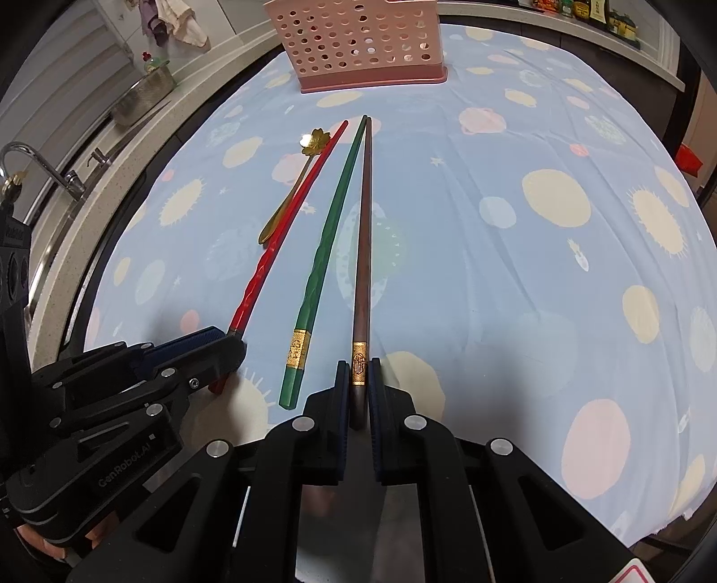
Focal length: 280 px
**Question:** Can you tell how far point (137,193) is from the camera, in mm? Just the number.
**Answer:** 298

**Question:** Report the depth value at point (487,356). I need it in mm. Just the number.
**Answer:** 113

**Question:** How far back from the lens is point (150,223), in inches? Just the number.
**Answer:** 9.5

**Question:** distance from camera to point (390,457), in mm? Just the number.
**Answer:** 69

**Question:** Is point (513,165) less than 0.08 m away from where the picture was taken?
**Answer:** No.

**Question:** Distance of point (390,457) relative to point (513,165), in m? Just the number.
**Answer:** 0.189

